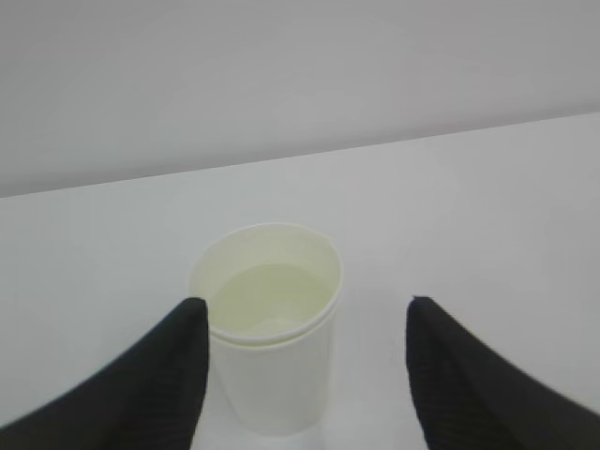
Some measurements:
The depth of the spot at (386, 434) is 22.8 centimeters.
The camera depth at the spot at (372, 178) is 42.5 centimeters.
Seen from the camera, the spot at (175, 411) lies at a depth of 8.9 centimeters.
